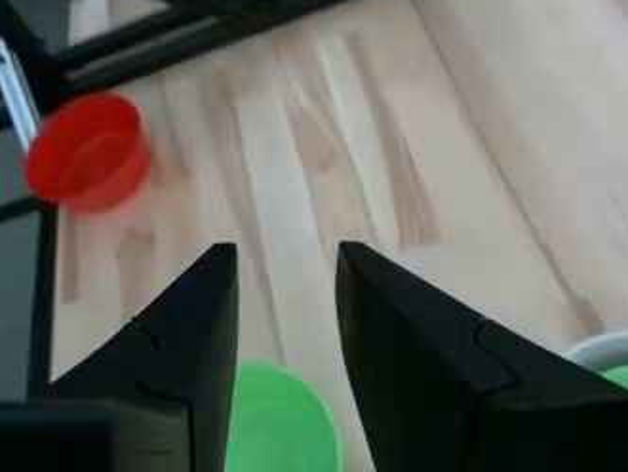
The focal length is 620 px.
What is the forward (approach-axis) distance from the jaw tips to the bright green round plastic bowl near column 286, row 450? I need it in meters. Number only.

0.210

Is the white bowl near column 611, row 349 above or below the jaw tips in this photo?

below

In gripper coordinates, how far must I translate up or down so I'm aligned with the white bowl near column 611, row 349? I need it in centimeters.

13.3 down

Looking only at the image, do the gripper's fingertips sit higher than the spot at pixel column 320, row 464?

yes

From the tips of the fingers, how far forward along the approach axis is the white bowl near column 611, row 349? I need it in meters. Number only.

0.158

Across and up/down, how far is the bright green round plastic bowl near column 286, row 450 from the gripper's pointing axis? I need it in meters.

0.019 right / 0.247 down

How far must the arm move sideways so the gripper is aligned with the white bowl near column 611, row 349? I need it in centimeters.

17.3 right

